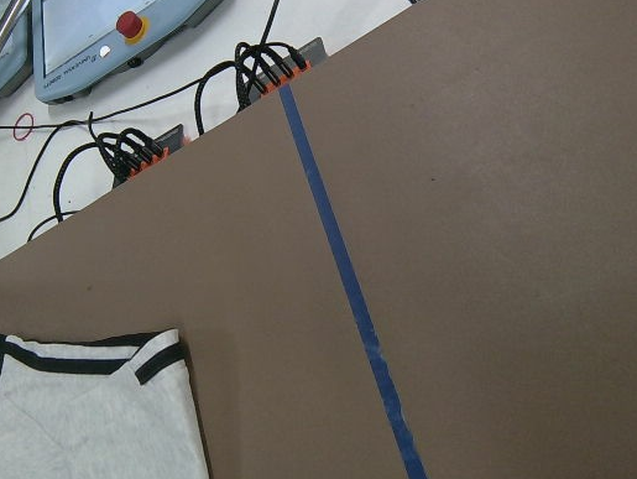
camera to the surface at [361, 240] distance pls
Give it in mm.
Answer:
378 millimeters
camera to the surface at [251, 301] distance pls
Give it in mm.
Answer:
401 millimeters
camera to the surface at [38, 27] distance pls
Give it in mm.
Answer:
777 millimeters
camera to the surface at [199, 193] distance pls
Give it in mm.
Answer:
455 millimeters
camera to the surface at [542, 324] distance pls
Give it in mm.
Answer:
314 millimeters
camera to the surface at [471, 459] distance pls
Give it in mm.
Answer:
308 millimeters
